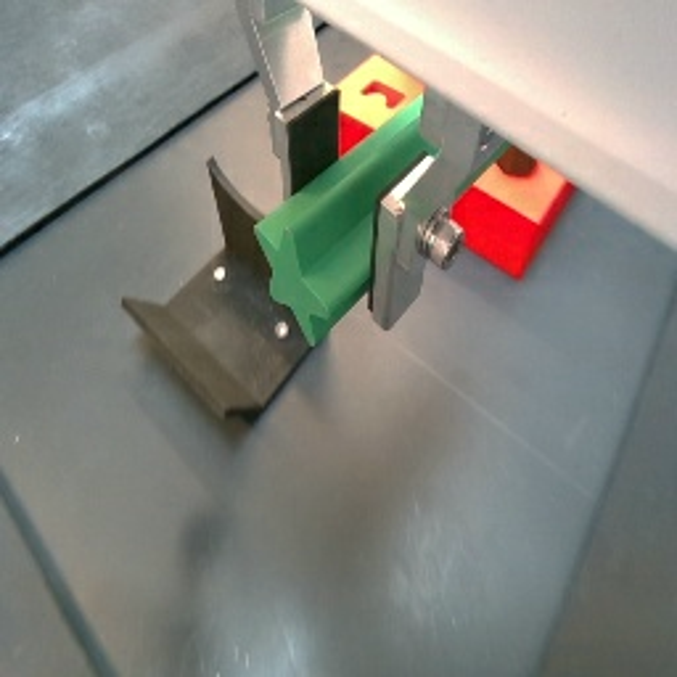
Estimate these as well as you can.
[request] The spot at pixel <464, 175> is it farther from camera than the spot at pixel <64, 260>? Write 1 for yes and 0 for no.
[reply] 0
[request] distance the spot at pixel <464, 435> and the spot at pixel <93, 498>
[reply] Straight line: 25.7 centimeters.
[request] How much distance separates the camera from the spot at pixel <93, 498>?
[reply] Maybe 27.8 centimeters.
[request] The spot at pixel <464, 175> to the spot at pixel <458, 598>, how far?
[reply] It's about 20.9 centimeters.
[request] Find the distance between the spot at pixel <458, 598> and the camera.
[reply] Maybe 24.1 centimeters.
[request] Report the depth value at the spot at pixel <326, 268>.
[reply] 13.3 centimeters.
[request] Say the depth of the spot at pixel <464, 435>.
[reply] The spot at pixel <464, 435> sits about 29.0 centimeters away.
